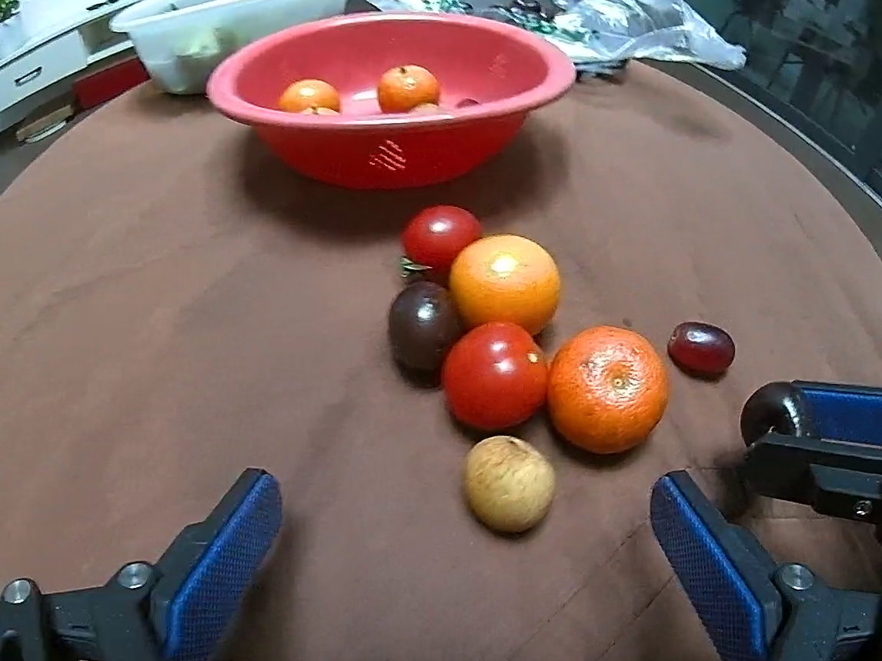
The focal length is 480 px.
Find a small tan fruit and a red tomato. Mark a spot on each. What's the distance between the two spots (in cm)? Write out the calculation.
Small tan fruit: pixel (509, 483), depth ~ 11.9 cm
Red tomato: pixel (494, 375), depth ~ 13.3 cm
Offset in the image plane ~ 2.7 cm
Depth offset = 13.3 - 11.9 = 1.4 cm
Straight-line distance = sqrt(offset in the image plane**2 + depth offset**2) = sqrt(2.7**2 + 1.4**2) = 3.0 cm
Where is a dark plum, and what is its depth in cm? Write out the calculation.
Pixel: (422, 325)
Opposite edges: (398, 364), (444, 288)
Size in pixels = sqrt((444 - 398)**2 + (364 - 288)**2) = 89 px
Physical size ~ 2.9 cm
Depth = focal length * physical size / size in pixels = 480 * 2.9 / 89 = 15.6 cm
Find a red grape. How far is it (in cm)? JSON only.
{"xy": [702, 348], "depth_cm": 16.5}
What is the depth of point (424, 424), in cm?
15.1
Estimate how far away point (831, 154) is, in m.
1.526
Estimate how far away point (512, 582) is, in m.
0.122
